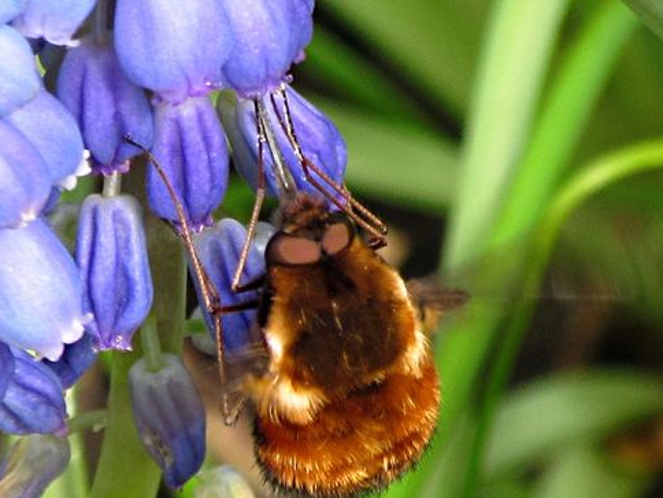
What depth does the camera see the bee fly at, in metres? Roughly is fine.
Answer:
0.11
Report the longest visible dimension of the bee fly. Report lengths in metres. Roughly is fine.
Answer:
0.02
